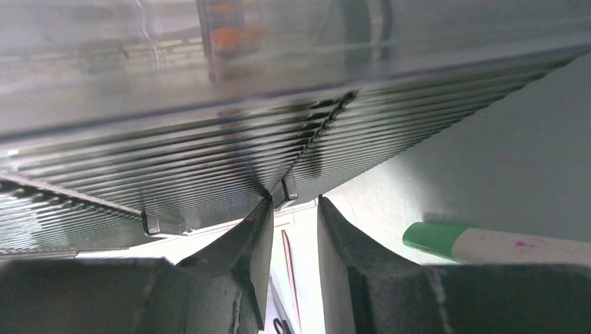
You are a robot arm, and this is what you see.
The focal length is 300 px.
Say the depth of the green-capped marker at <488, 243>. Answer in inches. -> 3.5
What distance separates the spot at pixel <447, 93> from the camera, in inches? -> 2.6
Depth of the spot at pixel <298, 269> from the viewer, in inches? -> 16.8
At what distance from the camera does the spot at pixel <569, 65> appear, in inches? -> 2.6
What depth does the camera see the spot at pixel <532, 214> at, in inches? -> 3.2
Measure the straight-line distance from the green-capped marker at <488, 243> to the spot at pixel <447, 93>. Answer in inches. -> 2.0
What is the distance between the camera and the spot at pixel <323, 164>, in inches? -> 4.2
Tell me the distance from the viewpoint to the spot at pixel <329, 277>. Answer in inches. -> 3.6
